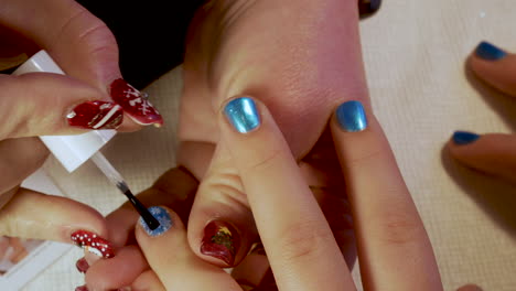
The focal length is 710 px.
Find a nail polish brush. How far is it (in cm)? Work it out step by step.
Location: (84, 143)
Edge pixels: (27, 62), (152, 229)
Span in pixels = sqrt((152 - 27)^2 + (229 - 62)^2) = 209 px
Real span: about 6.2 cm
Distance = focal length * real span / span in pixels = 710 * 6.2 / 209 = 21.1 cm
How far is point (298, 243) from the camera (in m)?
0.199
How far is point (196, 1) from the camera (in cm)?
29.6
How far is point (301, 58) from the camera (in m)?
0.239
